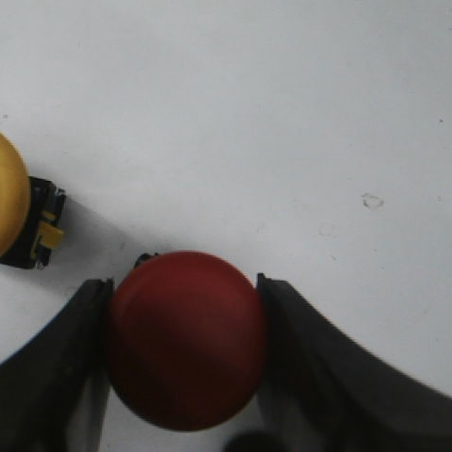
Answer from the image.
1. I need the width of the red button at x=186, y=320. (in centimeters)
3.6 cm
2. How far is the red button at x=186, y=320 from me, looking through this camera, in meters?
0.104 m
